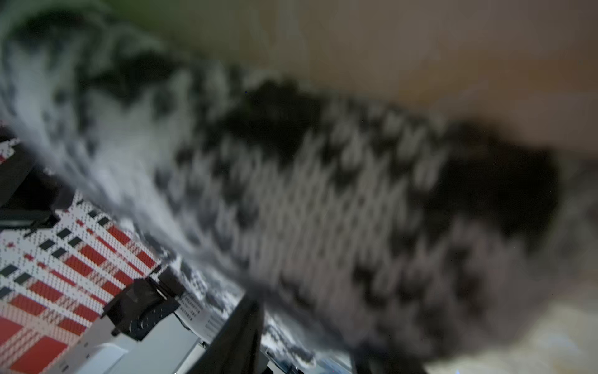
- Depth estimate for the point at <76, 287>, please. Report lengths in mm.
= 574
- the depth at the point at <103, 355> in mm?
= 334
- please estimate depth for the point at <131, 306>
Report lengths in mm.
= 372
